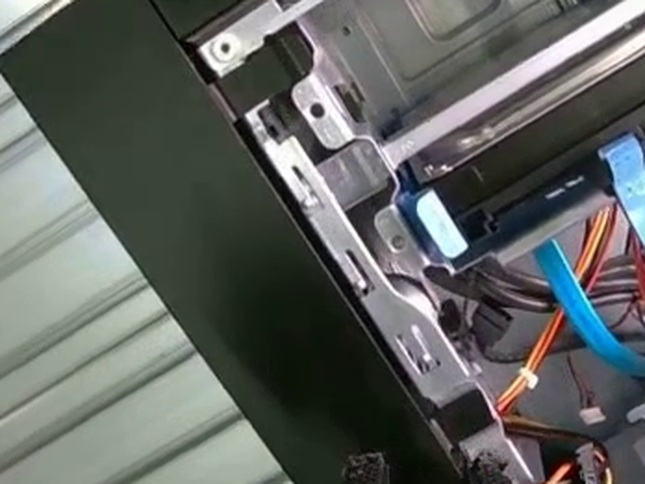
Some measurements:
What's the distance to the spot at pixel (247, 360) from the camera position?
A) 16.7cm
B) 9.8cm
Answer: A)
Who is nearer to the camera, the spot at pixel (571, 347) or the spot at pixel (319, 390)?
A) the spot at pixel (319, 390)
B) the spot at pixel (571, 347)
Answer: A)
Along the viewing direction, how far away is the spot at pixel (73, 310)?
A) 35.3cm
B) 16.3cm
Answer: A)
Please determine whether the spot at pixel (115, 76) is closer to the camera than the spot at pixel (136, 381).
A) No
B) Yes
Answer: B)
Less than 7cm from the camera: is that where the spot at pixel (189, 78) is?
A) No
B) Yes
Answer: A)
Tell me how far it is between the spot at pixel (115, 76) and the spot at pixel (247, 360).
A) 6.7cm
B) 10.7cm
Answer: A)
